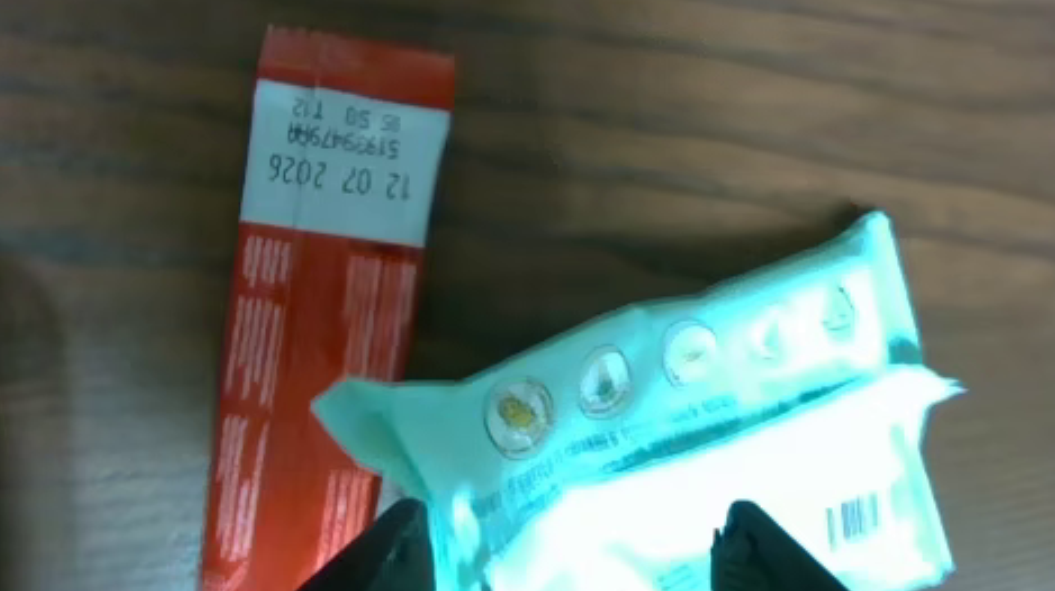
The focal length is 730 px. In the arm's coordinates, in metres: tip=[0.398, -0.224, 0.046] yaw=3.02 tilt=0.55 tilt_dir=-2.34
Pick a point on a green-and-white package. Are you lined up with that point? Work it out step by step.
Green-and-white package: at (750, 392)
Spot straight below the gripper: (509, 487)
Offset right in the image: about 0.049 m
Offset up in the image: about 0.011 m
Image right, in the arm's axes = (cos(yaw), sin(yaw)) = (cos(3.02), sin(3.02)) = (-0.993, 0.121)
Image up, in the arm's axes = (-sin(yaw), cos(yaw)) = (-0.121, -0.993)
Move = offset right * image right + offset up * image up = 0.049 * (-0.993, 0.121) + 0.011 * (-0.121, -0.993) = (-0.050, -0.005) m
Goal = tip + move = (0.398, -0.224) + (-0.050, -0.005) = (0.348, -0.229) m
Length of the move = sqrt((-0.050)^2 + (-0.005)^2) = 0.050 m
Lined up (within 0.02 m)? 0.050 >= 0.02, so no
